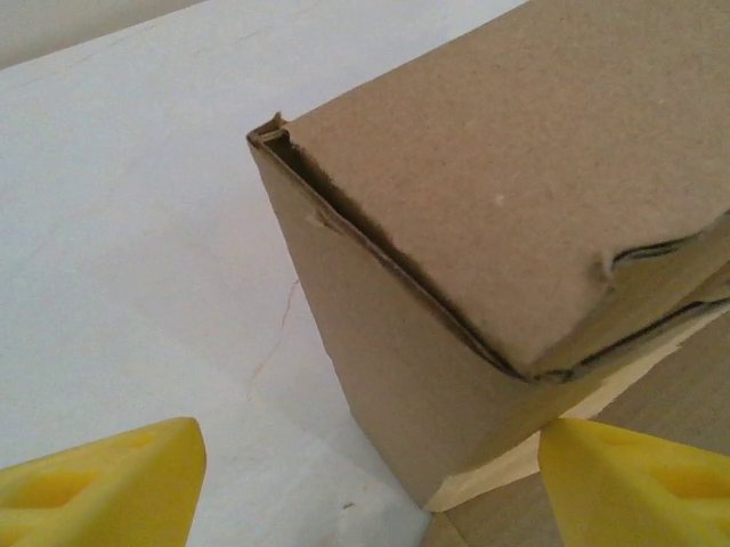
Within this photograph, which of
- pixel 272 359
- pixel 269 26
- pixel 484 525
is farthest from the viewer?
pixel 269 26

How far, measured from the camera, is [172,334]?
0.731ft

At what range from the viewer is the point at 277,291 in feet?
0.76

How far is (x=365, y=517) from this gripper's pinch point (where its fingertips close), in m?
0.10

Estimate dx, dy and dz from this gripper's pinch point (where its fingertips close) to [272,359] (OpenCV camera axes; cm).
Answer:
(-4.6, 0.6, 12.0)

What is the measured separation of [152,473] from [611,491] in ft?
0.24

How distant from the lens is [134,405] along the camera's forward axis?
20.6cm

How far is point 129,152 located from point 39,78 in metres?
0.12

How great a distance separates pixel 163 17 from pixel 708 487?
448mm

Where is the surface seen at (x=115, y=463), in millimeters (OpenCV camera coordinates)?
(-40, 31, 72)

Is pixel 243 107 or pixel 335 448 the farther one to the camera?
pixel 243 107

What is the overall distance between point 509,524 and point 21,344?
0.801ft

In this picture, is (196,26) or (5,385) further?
(196,26)

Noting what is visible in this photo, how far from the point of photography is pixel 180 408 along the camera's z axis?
0.669 ft

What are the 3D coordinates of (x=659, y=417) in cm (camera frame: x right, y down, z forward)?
(12.4, 6.1, 18.7)

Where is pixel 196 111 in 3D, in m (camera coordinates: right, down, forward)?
(-0.117, -0.112, 0.308)

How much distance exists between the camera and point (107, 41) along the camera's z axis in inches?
14.05

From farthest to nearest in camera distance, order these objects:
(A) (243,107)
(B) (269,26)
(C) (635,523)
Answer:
1. (B) (269,26)
2. (A) (243,107)
3. (C) (635,523)

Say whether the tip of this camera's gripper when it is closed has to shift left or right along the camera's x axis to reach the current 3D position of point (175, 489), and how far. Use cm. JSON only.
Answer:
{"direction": "left", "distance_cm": 3.7}

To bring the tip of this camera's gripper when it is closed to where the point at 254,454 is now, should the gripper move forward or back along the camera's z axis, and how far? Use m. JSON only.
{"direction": "forward", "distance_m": 0.098}

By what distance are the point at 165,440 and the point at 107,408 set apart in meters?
0.15

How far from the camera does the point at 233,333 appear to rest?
22.1 cm

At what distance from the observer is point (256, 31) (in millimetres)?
352

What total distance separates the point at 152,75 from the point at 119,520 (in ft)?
1.14

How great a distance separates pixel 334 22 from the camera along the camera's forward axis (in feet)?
1.15

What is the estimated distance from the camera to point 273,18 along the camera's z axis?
0.36m

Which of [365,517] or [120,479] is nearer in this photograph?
[120,479]
